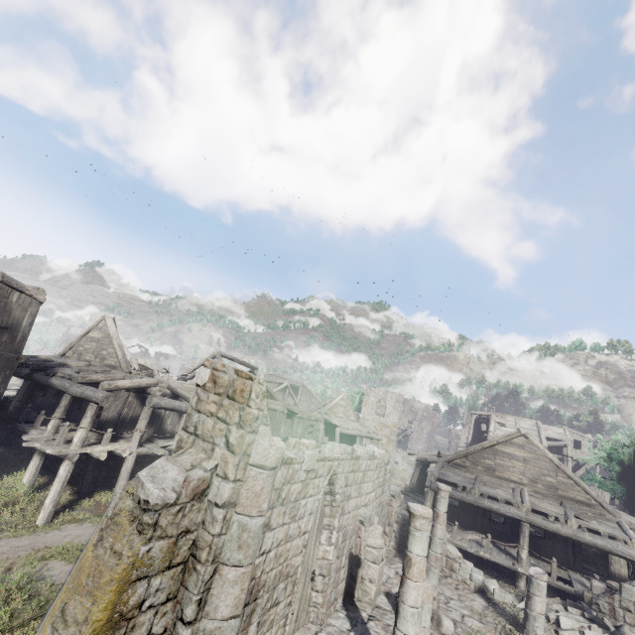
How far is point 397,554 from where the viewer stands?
1528 centimetres

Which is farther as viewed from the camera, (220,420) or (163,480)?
(220,420)

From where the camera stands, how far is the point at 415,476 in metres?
24.6

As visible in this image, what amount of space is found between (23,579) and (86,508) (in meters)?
5.32

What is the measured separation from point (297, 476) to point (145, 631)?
353 cm

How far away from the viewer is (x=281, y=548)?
6723 mm

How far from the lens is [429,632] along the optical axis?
9594mm

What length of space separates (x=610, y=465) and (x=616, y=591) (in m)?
16.1

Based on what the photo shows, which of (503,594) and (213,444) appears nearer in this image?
(213,444)

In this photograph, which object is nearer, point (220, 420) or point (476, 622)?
point (220, 420)

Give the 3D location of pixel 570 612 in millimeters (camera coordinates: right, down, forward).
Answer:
(9712, 11352, 12211)

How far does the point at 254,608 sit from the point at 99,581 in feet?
12.7

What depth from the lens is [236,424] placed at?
4859 millimetres

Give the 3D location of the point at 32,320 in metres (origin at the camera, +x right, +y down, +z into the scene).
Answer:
(-12.25, 0.15, 13.63)

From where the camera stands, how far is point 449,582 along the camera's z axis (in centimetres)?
1395

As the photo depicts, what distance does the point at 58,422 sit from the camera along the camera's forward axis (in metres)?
14.0

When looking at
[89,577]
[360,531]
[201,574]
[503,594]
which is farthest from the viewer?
[503,594]

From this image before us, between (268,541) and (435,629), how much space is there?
8549 millimetres

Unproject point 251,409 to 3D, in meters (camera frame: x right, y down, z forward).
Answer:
(-1.01, 1.40, 4.85)

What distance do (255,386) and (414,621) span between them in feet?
22.1

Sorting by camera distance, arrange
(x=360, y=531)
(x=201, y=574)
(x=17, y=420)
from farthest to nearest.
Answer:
(x=17, y=420), (x=360, y=531), (x=201, y=574)

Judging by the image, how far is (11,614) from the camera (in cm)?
755

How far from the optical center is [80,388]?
45.9 ft
